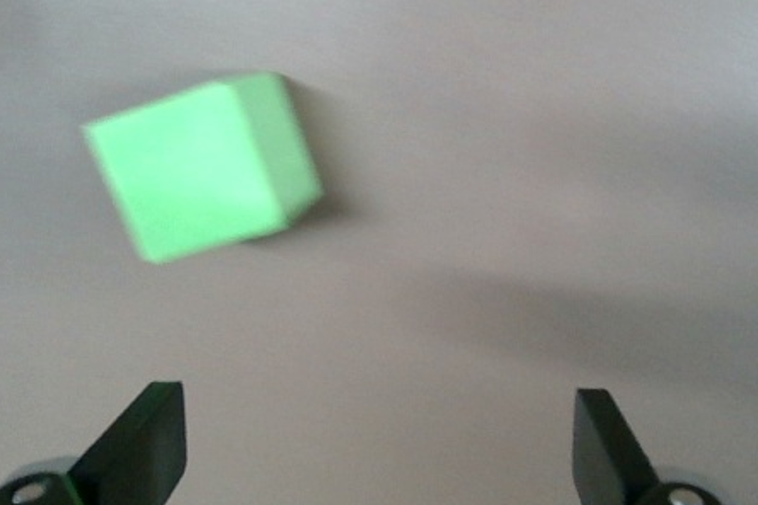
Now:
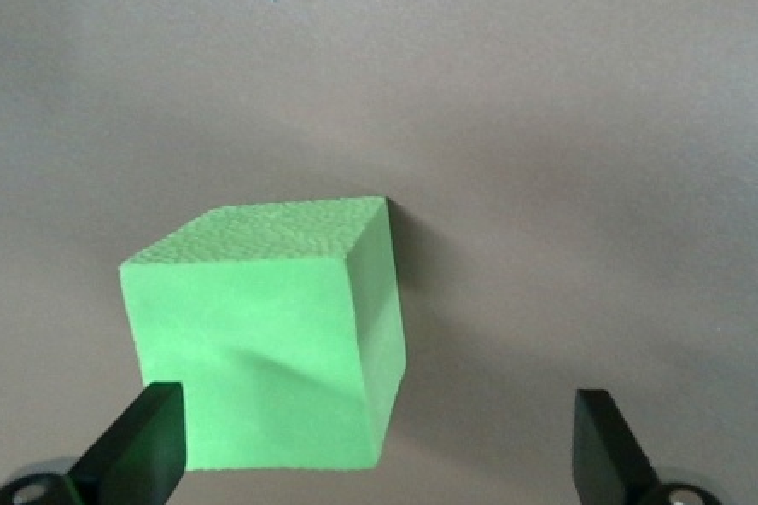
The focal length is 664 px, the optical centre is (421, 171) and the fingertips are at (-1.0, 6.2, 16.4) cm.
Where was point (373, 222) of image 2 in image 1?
[266, 80]
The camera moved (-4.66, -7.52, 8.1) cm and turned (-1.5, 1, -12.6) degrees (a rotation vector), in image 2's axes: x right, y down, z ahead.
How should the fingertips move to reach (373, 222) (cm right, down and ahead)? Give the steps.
Same point in image 1: (266, 80)
Lens distortion: small
With the camera's turn undone = (266, 80) rotated by (1.5, -1, 12.6) degrees = (279, 29)
Parallax in y = 29 - 222 = -193 px
Pixels from centre = 29 - 171 = -142 px
Depth = (focal length * move down - pixels from centre * move ahead) / parallax = (664 * (-7.52) - (-142) * 8.1) / (-193) = (-4993.28 - (-1150.2)) / (-193) = -3843.08 / (-193) = 19.9 cm
Right of the camera = (x - centre x) * depth / focal length = (373 - 421) * 19.9 / 664 = -1.4 cm
Down from the camera = (y - centre y) * depth / focal length = (222 - 171) * 19.9 / 664 = 1.5 cm
Offset = (right, down, depth) - fingertips = (-1.4, 1.5, 19.9) - (-1.0, 6.2, 16.4) = (-0.4, -4.7, 3.5) cm
Between the fingers? no
